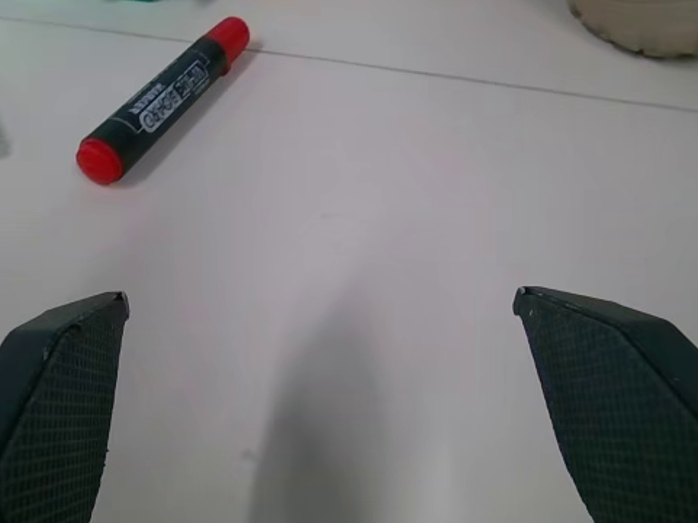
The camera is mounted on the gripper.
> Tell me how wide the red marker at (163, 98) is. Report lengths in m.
0.019 m
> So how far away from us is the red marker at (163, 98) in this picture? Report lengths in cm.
23.7 cm
